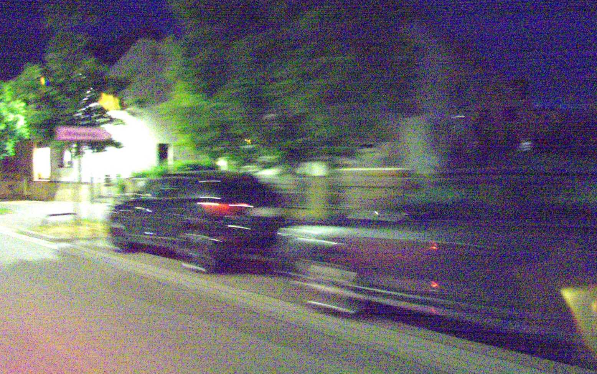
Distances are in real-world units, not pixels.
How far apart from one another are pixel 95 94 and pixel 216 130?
174 inches

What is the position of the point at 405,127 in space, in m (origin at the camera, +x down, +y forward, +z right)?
(-2.07, 13.81, 3.81)

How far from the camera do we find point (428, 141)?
15.6 m

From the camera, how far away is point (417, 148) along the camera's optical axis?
14684 mm

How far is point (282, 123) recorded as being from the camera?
34.2 feet

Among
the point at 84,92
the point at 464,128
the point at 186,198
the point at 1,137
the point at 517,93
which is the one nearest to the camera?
the point at 186,198

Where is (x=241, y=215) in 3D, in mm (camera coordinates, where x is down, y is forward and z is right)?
(402, 5632, -853)

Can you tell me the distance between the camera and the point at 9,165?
107 ft

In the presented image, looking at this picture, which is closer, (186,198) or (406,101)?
(186,198)

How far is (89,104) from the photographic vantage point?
1000cm

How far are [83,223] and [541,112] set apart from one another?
37.3 meters

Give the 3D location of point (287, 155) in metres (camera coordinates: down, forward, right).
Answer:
(-0.98, 12.02, -0.34)

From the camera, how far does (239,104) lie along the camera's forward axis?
9.16m

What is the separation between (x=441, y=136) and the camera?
56.2 feet

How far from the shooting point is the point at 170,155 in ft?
75.6

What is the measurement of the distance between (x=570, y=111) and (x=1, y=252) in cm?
1174

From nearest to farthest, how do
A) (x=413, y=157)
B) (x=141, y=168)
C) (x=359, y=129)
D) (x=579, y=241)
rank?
(x=579, y=241) → (x=359, y=129) → (x=413, y=157) → (x=141, y=168)

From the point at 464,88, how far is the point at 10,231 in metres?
19.5

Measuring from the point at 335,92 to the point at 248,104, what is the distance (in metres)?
2.38

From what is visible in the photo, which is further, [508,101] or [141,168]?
[508,101]

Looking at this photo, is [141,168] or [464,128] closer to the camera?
[464,128]

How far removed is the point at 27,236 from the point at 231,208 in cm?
749

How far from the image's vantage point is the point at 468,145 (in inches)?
787
